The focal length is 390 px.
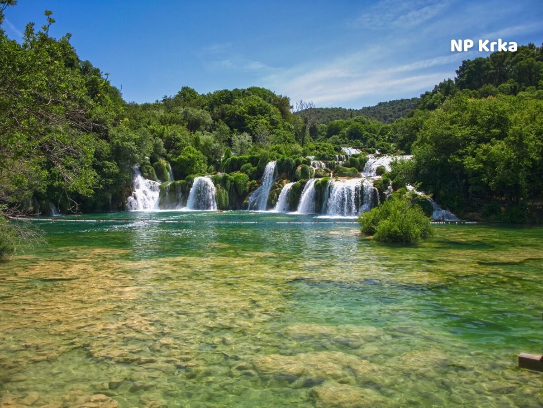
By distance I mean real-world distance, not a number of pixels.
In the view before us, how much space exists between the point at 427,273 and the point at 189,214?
26.6 metres

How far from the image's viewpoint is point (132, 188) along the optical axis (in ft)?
134

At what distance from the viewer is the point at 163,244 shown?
15.8 meters

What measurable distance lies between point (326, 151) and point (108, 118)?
4178 cm

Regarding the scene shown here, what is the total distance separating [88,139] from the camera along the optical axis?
9.48 meters

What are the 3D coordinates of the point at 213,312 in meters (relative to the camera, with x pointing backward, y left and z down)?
(-6.90, 1.02, 1.91)

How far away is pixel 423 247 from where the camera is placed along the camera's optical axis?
14312 millimetres

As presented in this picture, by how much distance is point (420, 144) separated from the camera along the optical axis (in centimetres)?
3059

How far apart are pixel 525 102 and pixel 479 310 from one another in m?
29.0

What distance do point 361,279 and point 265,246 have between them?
19.8ft

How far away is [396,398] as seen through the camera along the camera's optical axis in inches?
161

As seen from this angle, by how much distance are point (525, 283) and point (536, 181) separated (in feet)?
59.3

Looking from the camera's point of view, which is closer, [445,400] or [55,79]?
[445,400]

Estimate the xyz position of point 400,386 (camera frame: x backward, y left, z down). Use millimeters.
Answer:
(-4324, -1430, 2023)

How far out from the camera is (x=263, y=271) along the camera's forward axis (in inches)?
405

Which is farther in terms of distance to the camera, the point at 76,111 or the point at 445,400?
the point at 76,111

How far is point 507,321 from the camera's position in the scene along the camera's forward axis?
20.7 feet

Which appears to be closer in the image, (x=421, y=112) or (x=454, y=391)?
(x=454, y=391)

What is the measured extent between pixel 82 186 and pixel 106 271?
255 cm

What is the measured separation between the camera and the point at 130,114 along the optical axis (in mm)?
52188

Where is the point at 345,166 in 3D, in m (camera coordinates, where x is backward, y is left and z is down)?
(-39.62, -7.49, -3.85)

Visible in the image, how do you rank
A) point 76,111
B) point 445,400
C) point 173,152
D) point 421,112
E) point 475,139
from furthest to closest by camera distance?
point 421,112
point 173,152
point 475,139
point 76,111
point 445,400

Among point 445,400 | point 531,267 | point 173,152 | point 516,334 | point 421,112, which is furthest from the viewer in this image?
point 421,112
